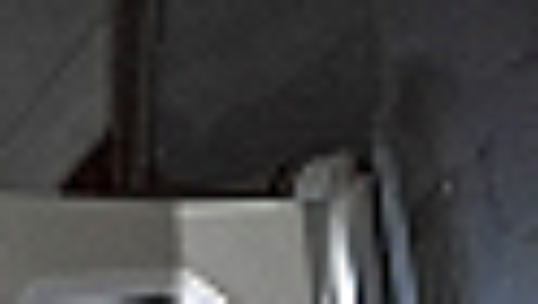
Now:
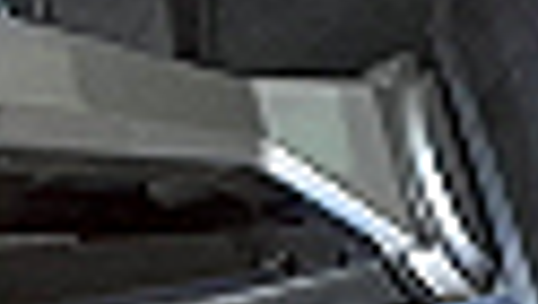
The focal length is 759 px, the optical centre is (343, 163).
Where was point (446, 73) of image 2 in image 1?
[380, 174]
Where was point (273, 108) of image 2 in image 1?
[195, 233]
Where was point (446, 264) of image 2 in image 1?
out of view
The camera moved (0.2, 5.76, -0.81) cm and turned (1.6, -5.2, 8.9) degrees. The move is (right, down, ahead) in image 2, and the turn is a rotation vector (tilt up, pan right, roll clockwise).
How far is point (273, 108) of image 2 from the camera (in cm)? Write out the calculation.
Match in image 1: (195, 233)
Lens distortion: small
With the camera's turn undone = (195, 233) rotated by (-1.6, 5.2, -8.9) degrees = (279, 270)
Disparity in y = 270 − 108 = 162 px
Pixels from centre = 270 − 163 = 107 px
Depth = (focal length × move down − pixels from centre × move ahead) / disparity = (759 × 5.76 − 107 × (-0.81)) / 162 = (4371.84 − (-86.67)) / 162 = 4458.51 / 162 = 27.5 cm
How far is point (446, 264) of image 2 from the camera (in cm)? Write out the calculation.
Match in image 1: out of view, so can't triangulate
Estimated depth ≈ 33.7 cm
